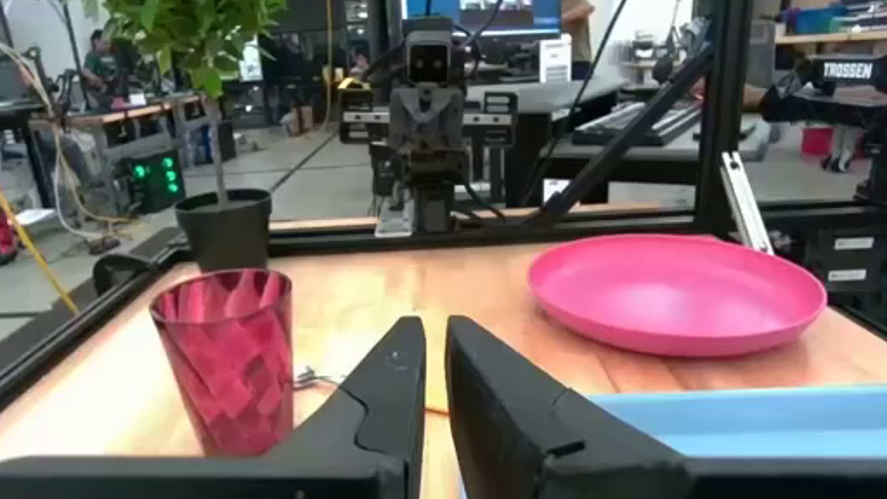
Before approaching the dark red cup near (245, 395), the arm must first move 0.096 m to the left and 0.142 m down.
